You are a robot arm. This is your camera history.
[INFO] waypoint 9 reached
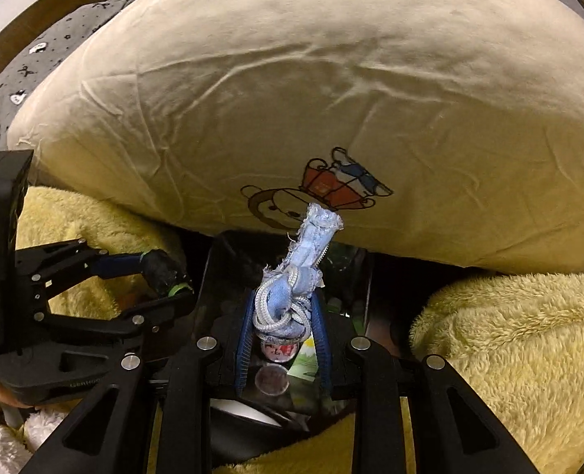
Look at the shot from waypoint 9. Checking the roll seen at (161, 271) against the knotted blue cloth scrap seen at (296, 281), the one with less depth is the knotted blue cloth scrap.
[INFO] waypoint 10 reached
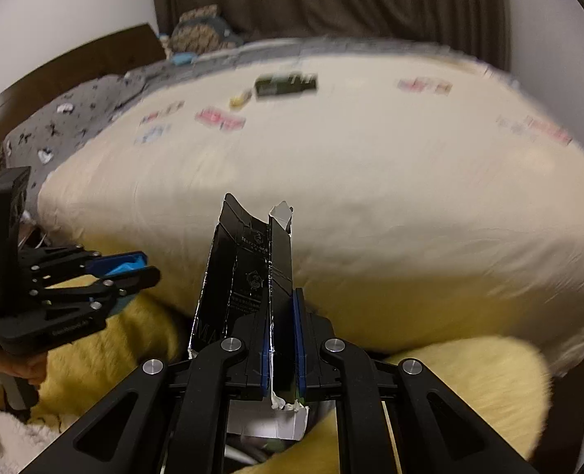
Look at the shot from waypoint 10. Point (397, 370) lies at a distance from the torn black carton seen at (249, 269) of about 9.2 cm.
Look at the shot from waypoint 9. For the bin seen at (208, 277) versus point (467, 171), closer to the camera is point (467, 171).
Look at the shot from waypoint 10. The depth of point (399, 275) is 19.0 cm.
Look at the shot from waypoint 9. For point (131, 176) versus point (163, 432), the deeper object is point (131, 176).
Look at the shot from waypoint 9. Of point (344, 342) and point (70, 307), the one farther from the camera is point (70, 307).
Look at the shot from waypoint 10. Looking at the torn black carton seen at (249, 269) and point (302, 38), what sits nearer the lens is the torn black carton seen at (249, 269).
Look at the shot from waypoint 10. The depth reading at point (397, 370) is 6.6 cm.
